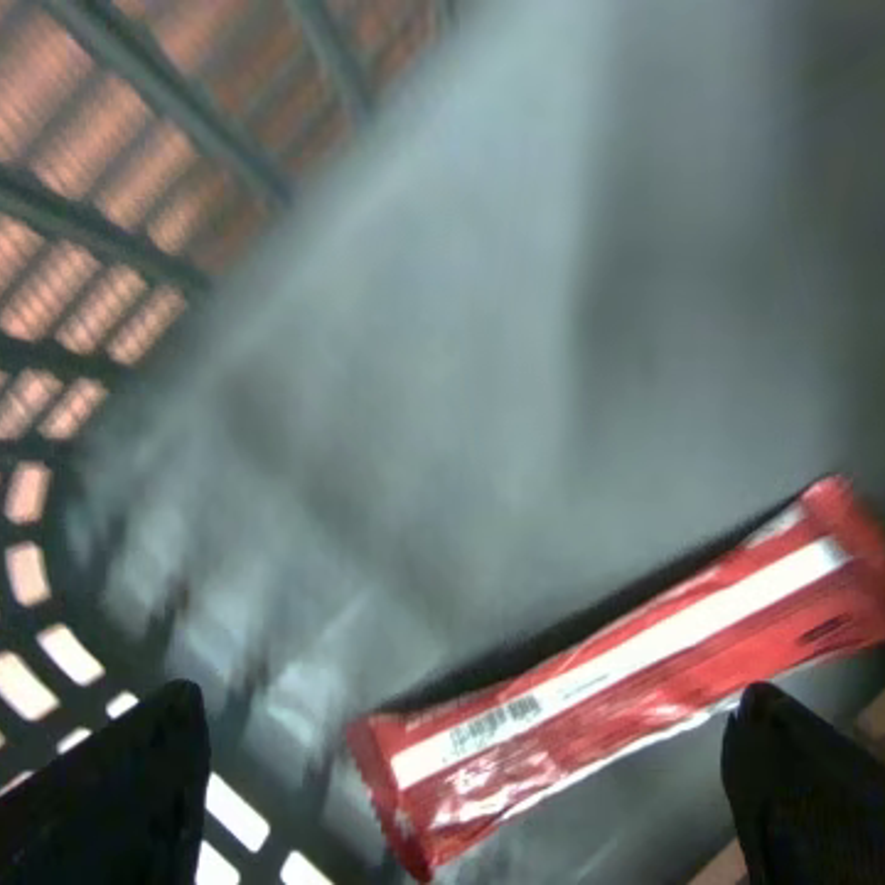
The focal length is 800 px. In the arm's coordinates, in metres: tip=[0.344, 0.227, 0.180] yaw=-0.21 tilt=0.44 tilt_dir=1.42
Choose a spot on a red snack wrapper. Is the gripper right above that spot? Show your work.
Red snack wrapper: pixel (807, 593)
Where the gripper would land: (476, 540)
Gap right in the picture ≈ 0.098 m
Gap up in the picture ≈ -0.012 m
Picture right, in the arm's axes = (cos(yaw), sin(yaw)) = (cos(-0.21), sin(-0.21)) = (0.978, -0.208)
Picture up, in the arm's axes = (-sin(yaw), cos(yaw)) = (0.208, 0.978)
Move = gap right × picture right + gap up × picture up = 0.098 × (0.978, -0.208) + (-0.012) × (0.208, 0.978) = (0.093, -0.032) m
New position = tip + move = (0.344, 0.227) + (0.093, -0.032) = (0.437, 0.195) m
Distance to move = √(0.093² + (-0.032)²) = 0.098 m
Lined up (within 0.02 m)? 0.098 ≥ 0.02, so no
